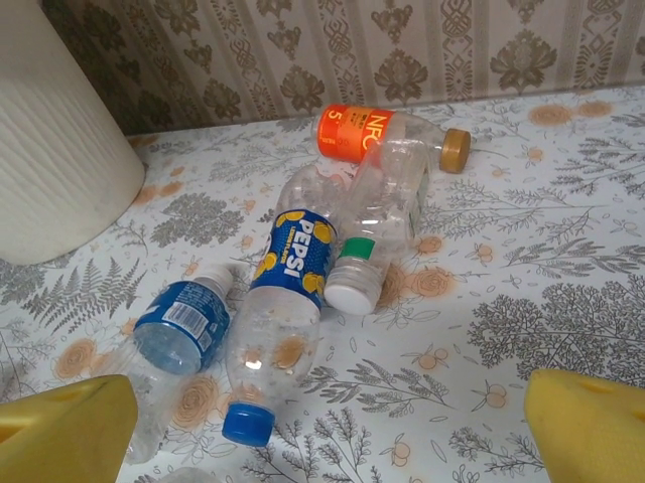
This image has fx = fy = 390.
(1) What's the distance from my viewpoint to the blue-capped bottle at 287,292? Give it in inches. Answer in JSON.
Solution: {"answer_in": 10.8}
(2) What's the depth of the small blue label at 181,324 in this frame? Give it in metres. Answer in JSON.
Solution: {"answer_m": 0.279}
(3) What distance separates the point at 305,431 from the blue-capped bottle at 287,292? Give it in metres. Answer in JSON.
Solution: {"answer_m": 0.094}
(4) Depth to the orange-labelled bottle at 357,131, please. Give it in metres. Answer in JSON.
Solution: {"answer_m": 0.392}
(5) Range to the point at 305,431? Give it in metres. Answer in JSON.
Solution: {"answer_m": 0.263}
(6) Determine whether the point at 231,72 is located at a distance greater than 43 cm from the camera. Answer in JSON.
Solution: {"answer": true}
